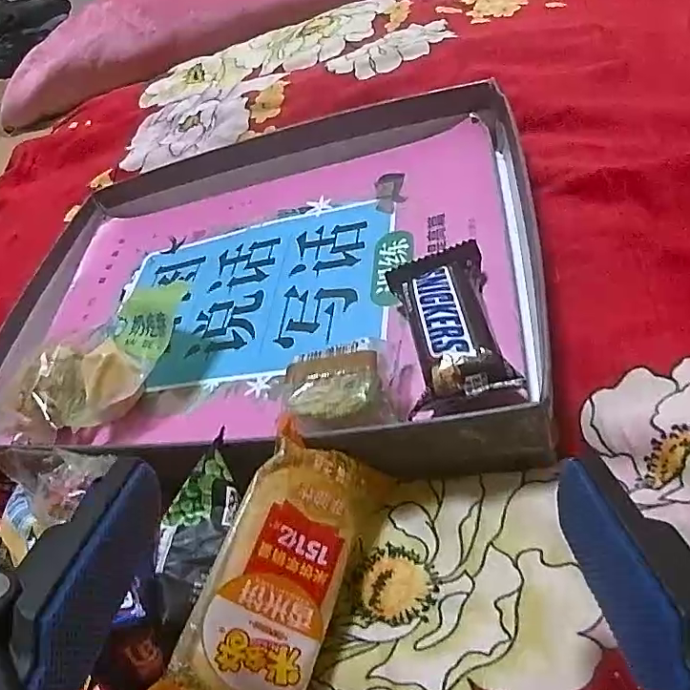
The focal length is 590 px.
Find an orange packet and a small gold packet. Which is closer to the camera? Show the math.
Orange packet: pixel (270, 583), depth ≈ 15.0 cm
Small gold packet: pixel (336, 386), depth ≈ 20.3 cm
Compare the depths: 15.0 < 20.3
Closer: orange packet
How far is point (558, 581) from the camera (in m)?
0.150
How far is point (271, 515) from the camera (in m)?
0.160
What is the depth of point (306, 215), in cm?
33.5
